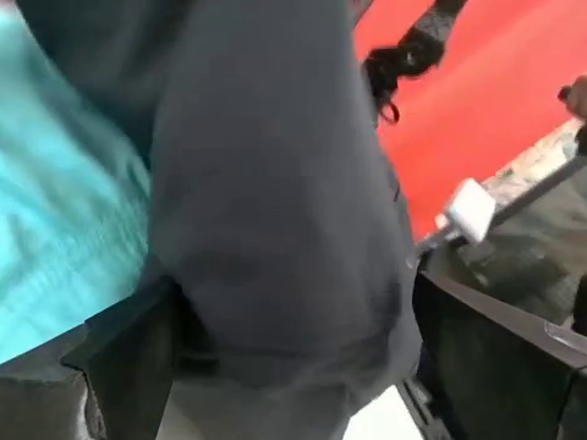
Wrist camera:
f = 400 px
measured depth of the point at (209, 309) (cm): 10
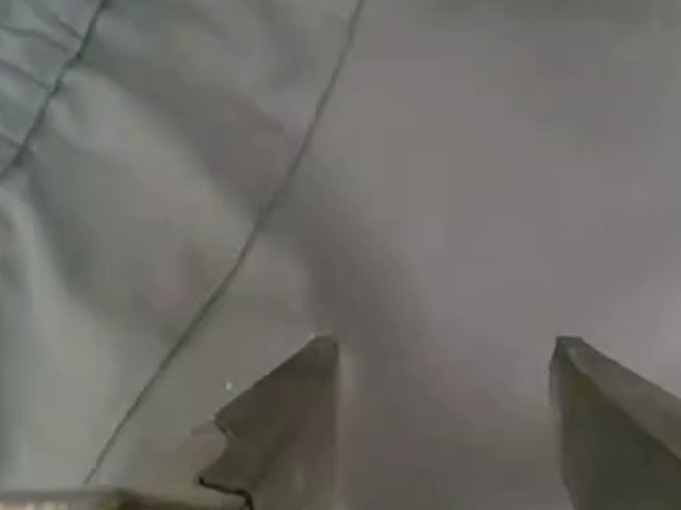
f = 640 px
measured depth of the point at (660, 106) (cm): 16
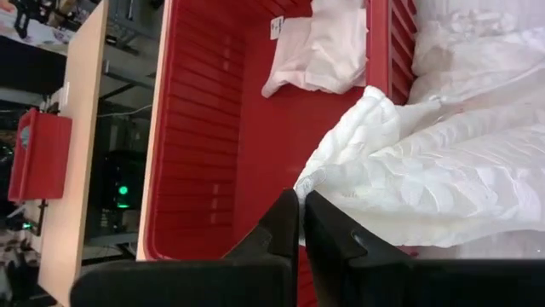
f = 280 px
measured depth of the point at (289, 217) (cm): 8
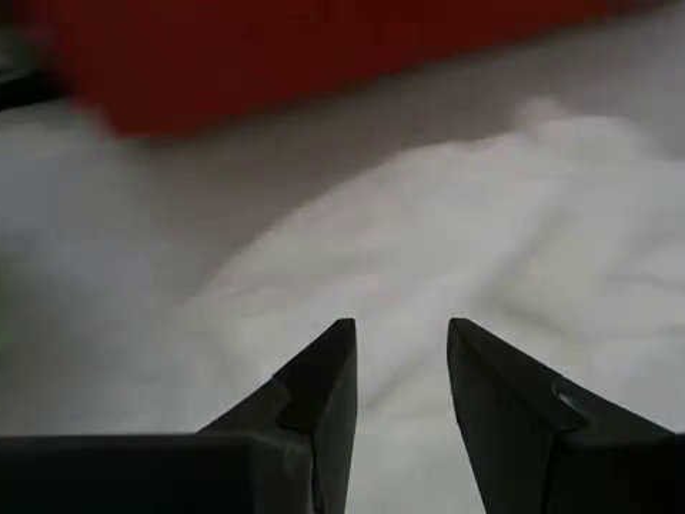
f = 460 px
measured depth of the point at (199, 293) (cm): 25
